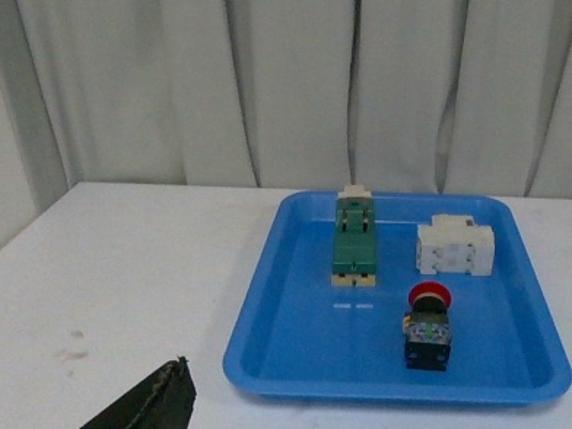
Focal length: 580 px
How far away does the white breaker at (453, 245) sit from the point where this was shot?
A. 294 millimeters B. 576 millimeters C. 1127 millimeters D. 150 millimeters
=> B
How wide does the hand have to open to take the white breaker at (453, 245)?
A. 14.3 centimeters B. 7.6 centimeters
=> B
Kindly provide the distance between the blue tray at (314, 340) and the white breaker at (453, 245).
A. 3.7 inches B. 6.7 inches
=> B
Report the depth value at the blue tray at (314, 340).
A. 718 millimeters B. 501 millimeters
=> B
